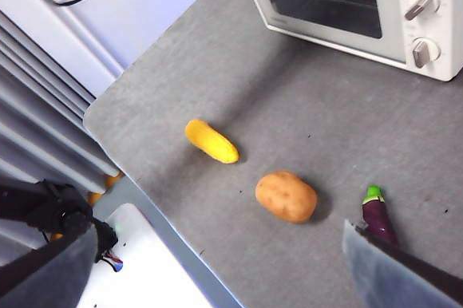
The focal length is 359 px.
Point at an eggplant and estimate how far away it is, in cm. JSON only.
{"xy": [377, 216], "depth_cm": 43.5}
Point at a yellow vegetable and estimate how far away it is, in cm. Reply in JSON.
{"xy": [211, 141], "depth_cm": 61.1}
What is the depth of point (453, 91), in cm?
50.3
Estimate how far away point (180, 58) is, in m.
0.839
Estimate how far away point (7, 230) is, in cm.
167.8
